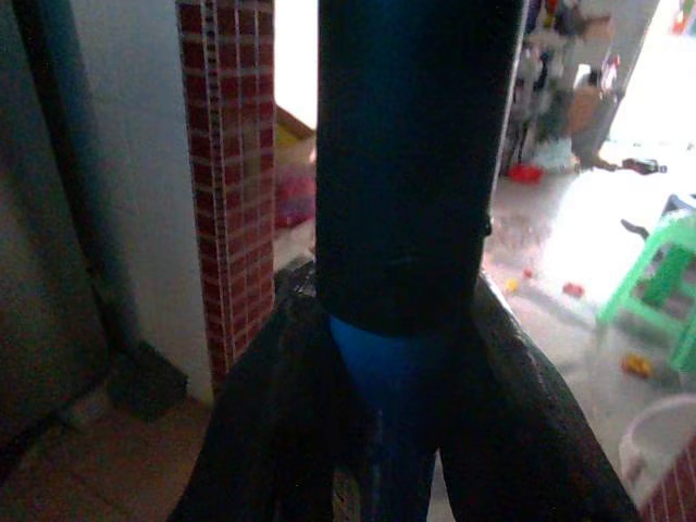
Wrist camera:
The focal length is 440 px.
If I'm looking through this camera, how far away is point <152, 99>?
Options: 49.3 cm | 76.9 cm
76.9 cm
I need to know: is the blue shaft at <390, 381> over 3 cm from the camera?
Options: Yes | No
Yes
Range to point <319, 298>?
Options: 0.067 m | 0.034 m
0.067 m
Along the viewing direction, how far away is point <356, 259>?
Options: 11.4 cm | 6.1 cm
6.1 cm
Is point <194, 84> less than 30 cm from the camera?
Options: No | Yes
No
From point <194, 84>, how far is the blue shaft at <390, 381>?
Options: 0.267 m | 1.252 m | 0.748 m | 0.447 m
0.748 m
